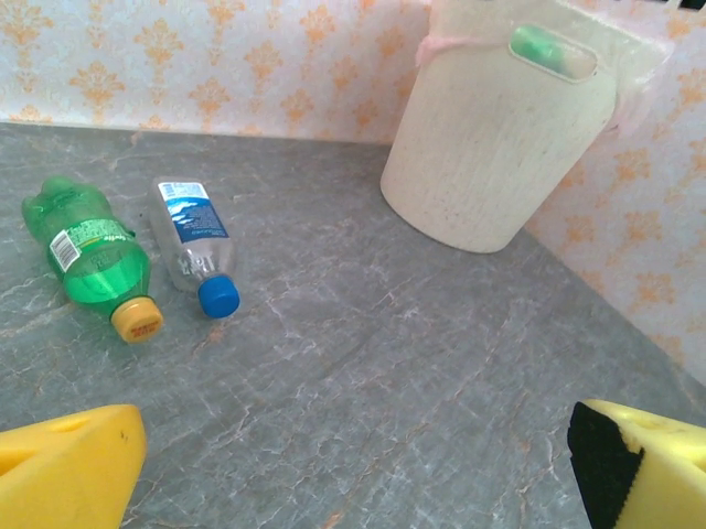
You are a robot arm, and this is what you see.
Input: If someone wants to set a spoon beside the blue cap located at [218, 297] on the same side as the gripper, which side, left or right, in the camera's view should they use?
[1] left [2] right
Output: 2
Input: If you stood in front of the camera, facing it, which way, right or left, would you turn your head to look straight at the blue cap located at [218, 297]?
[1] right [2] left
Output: 1
